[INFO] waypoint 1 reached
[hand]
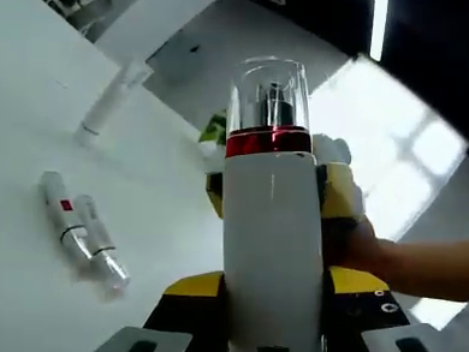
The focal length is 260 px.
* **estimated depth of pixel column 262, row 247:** 8.9 cm
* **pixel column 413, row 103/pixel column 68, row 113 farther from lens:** Pixel column 413, row 103
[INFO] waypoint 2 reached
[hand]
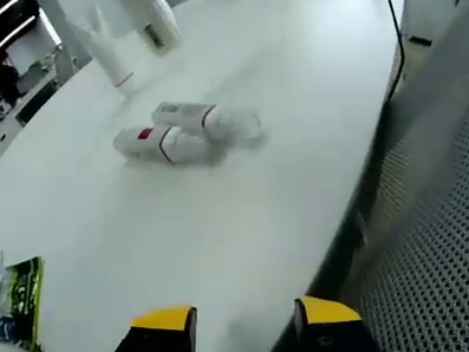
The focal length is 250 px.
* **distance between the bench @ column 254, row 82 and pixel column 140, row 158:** 15.9 cm
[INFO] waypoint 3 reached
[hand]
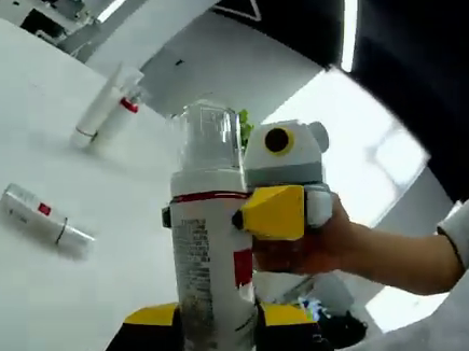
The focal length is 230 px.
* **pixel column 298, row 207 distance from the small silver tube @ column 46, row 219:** 23.0 cm
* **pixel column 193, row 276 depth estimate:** 8.7 cm
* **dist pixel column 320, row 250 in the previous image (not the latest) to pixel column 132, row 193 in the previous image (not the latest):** 17.7 cm
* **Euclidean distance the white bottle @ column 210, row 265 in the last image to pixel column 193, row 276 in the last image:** 0.9 cm
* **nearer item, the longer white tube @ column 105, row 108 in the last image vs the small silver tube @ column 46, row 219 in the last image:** The small silver tube
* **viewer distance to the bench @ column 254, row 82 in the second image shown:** 28.5 cm
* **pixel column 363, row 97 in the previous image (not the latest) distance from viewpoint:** 21.3 cm
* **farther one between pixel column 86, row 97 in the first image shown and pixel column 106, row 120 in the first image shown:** Pixel column 86, row 97 in the first image shown
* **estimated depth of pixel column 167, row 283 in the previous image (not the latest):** 15.9 cm
